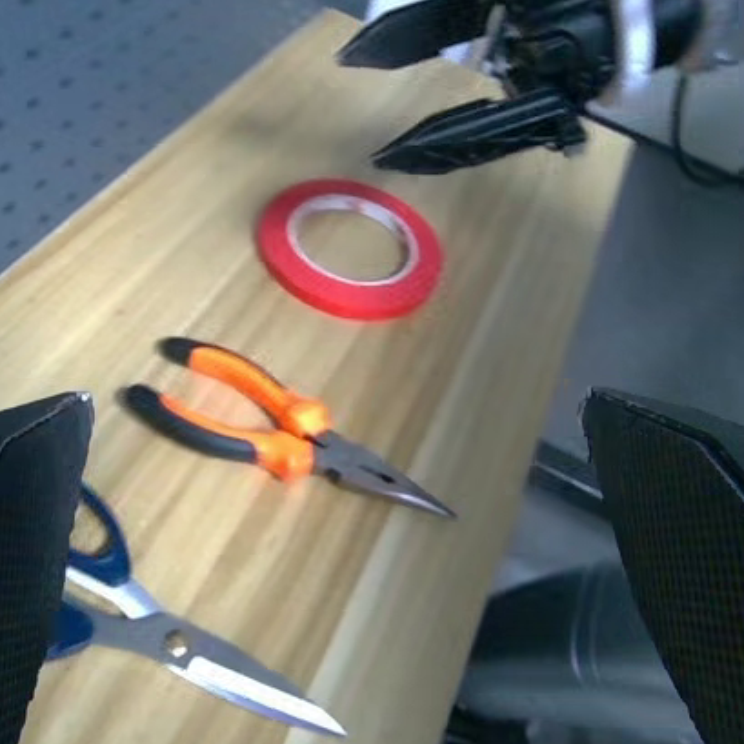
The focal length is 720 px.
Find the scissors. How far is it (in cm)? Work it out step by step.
Pixel: (302, 448)
Edges: (278, 475), (316, 400)
Size in pixels = √((316 − 278)² + (475 − 400)²) = 84 px
Real size ≈ 4.0 cm
Distance = focal length × real size / size in pixels = 720 × 4.0 / 84 = 34.3 cm
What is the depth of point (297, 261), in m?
0.398
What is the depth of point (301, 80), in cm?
53.1
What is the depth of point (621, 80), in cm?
29.1
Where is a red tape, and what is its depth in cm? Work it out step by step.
Pixel: (351, 299)
Edges: (260, 219), (437, 279)
Size in pixels = √((437 − 260)² + (279 − 219)²) = 187 px
Real size ≈ 10.9 cm
Distance = focal length × real size / size in pixels = 720 × 10.9 / 187 = 42.0 cm
